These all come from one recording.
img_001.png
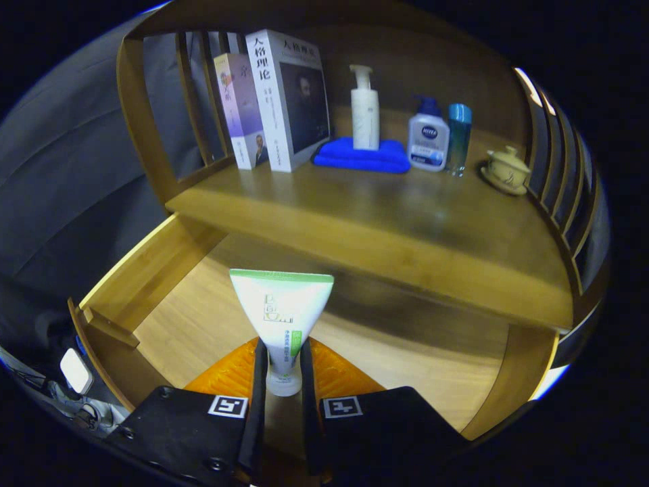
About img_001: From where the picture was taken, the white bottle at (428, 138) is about 26.0 cm away.
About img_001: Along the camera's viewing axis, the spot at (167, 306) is 23.8 cm out.
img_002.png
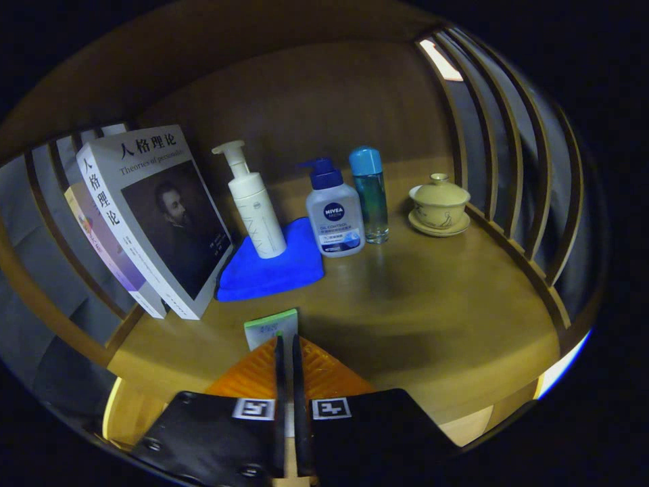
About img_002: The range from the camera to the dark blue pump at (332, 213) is 24.0 cm.
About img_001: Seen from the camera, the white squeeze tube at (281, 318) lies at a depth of 10.6 cm.
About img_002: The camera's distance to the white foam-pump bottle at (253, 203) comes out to 24.7 cm.
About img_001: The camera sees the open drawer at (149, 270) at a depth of 22.6 cm.
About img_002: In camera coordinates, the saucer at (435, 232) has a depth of 26.0 cm.
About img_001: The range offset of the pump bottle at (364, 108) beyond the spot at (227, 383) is 20.1 cm.
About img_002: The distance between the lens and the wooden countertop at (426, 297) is 19.6 cm.
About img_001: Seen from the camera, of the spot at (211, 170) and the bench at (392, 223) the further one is the spot at (211, 170).
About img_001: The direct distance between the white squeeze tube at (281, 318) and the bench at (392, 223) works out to 13.9 cm.
